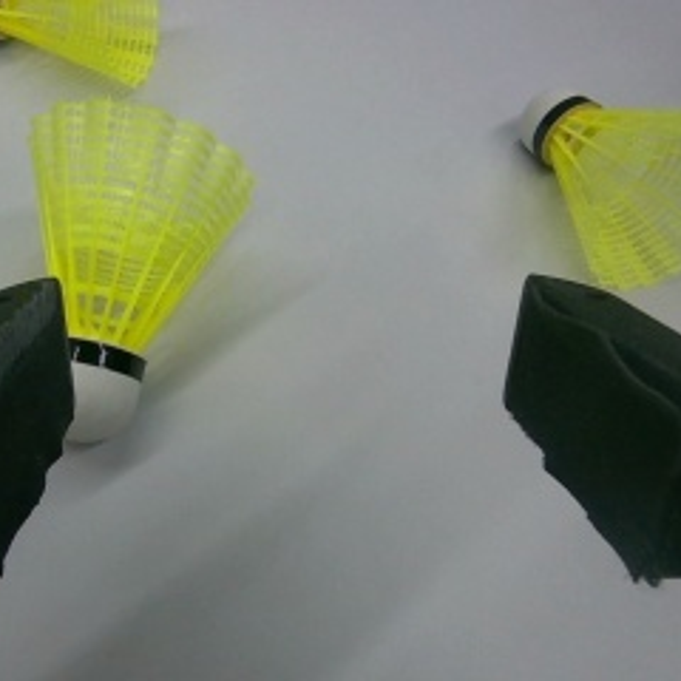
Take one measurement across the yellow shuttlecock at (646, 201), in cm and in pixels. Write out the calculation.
Actual size ≈ 5.9 cm
Endpoints: (639, 284), (654, 112)
Size in the image = √((654 − 639)² + (284 − 112)²) = 173 px
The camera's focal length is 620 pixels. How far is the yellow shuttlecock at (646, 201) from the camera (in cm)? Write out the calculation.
Depth = focal length × actual size / size in the image = 620 × 5.9 / 173 = 21.1 cm
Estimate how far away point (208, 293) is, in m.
0.200
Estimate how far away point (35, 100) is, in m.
0.238
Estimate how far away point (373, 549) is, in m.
0.164
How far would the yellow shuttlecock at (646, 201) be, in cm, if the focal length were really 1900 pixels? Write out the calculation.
Depth = focal length × actual size / size in the image = 1900 × 5.9 / 173 = 64.8 cm
